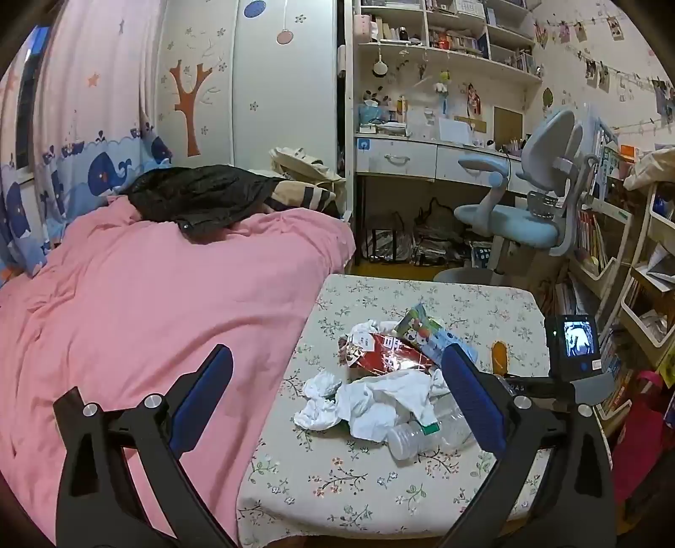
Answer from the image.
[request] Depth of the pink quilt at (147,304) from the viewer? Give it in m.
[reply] 0.361 m.
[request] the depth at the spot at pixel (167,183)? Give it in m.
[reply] 0.967 m.
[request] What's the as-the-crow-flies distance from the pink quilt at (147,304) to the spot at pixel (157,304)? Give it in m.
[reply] 0.023 m.
